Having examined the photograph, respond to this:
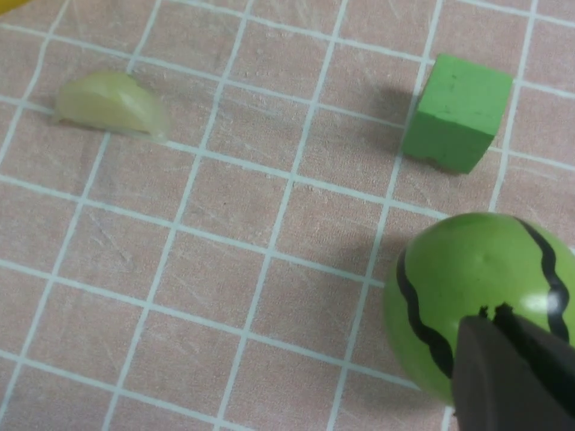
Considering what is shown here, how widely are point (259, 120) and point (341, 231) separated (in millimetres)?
71

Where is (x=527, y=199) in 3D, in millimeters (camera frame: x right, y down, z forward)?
(115, -8, 264)

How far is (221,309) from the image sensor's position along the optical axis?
25.4cm

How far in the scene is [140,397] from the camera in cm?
24.4

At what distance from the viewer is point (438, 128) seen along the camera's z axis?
0.24 m

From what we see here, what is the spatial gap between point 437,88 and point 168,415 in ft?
0.62

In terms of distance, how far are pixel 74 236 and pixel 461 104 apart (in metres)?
0.19

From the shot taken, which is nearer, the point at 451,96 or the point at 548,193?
the point at 451,96

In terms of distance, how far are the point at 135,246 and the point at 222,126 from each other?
75mm

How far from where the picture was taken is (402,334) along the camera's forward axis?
0.20 m

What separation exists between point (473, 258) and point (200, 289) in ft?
0.42

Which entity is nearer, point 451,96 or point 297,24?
point 451,96

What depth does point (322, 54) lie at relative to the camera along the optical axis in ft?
0.94

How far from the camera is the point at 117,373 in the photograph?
24.7cm

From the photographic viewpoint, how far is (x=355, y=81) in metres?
0.28

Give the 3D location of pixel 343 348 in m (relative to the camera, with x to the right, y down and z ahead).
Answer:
(0.026, 0.061, 0.248)

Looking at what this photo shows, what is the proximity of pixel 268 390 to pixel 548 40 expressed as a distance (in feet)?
0.74

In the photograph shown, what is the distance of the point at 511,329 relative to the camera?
101 millimetres

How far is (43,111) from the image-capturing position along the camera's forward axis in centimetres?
28.1

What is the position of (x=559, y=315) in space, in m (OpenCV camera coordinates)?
(0.087, 0.032, 0.177)

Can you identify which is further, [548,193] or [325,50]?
[325,50]

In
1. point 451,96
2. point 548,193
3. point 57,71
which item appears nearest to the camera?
point 451,96

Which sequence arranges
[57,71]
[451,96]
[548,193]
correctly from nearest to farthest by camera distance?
[451,96], [548,193], [57,71]
